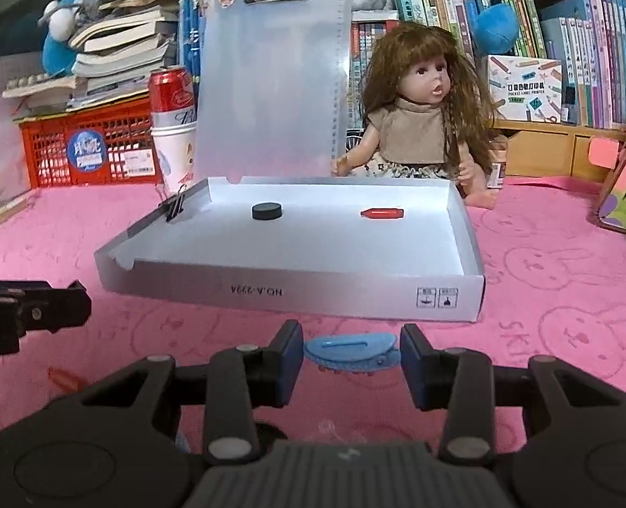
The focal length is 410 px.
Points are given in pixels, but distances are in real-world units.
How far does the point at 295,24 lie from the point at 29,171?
610mm

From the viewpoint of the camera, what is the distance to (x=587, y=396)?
0.067 meters

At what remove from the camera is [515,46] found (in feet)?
1.687

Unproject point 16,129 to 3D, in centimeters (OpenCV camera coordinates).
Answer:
(-60.8, -23.7, 63.5)

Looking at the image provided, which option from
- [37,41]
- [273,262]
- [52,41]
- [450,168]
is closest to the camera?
[273,262]

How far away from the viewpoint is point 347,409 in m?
0.199

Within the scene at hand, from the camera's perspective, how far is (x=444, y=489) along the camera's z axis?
0.047 m

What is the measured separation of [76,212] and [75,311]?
43.2cm

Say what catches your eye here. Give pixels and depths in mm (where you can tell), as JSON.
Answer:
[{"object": "long-haired doll", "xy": [423, 115], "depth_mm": 469}, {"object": "light blue plastic clip", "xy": [349, 351]}, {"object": "black binder clip", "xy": [174, 209], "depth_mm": 416}]

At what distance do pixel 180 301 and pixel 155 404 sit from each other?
0.775 ft

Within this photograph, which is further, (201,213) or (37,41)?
(37,41)

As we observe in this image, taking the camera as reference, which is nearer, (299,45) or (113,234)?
(113,234)

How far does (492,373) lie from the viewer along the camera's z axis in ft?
0.261

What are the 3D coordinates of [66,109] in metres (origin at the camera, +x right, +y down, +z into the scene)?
(-0.461, -0.256, 0.617)

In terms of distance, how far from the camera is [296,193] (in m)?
0.473

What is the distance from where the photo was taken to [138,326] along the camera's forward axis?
27.1cm

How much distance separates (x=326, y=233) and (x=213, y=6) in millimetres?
410

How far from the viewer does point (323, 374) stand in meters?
0.223
